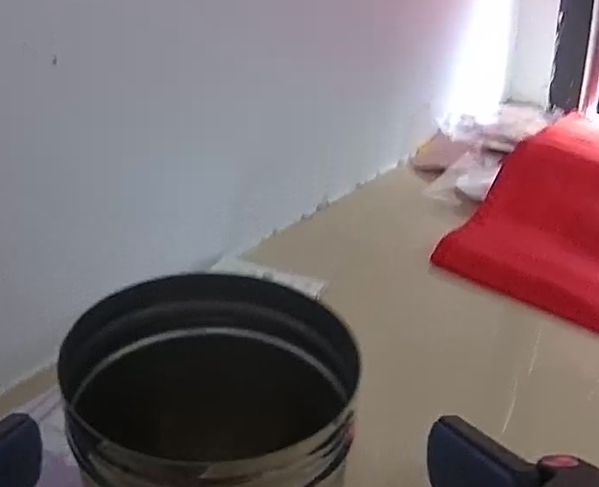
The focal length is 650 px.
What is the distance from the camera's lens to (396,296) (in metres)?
0.43

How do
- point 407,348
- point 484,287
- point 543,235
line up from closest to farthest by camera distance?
point 407,348 → point 484,287 → point 543,235

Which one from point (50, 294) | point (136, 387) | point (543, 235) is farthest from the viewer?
point (543, 235)

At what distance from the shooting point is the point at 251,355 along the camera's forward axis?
0.15m

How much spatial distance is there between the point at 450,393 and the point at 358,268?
0.445 ft

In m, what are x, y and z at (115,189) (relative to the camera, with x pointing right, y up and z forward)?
(-0.102, 0.031, 0.353)

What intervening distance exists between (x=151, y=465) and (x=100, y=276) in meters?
0.27

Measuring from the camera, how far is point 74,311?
35.4 cm

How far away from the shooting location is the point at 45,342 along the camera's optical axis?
34.2 centimetres

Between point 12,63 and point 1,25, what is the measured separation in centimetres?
1.9

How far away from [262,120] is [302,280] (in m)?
0.11

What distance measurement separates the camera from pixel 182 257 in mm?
420

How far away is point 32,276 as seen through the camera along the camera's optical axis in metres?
0.32

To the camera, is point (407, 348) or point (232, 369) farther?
point (407, 348)

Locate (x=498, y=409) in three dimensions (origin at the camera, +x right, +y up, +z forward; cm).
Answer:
(10.9, -8.9, 33.6)

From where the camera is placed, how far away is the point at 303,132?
0.49m

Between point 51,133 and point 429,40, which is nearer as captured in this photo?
point 51,133

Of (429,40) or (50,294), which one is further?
(429,40)

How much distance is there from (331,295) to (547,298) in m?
0.15

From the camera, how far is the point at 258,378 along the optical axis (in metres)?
0.15

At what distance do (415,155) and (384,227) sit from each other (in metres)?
0.17

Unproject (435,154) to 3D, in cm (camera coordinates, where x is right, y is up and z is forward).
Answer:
(13.7, 9.0, 64.5)

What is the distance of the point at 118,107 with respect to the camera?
13.14 inches
